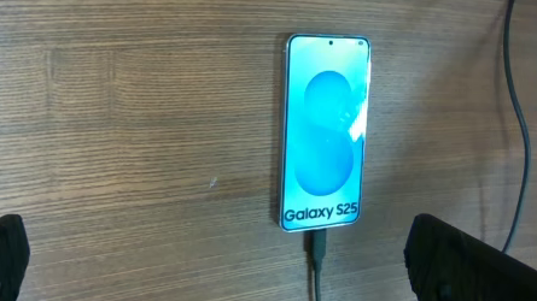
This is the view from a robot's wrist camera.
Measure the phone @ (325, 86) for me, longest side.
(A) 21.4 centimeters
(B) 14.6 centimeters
(B)

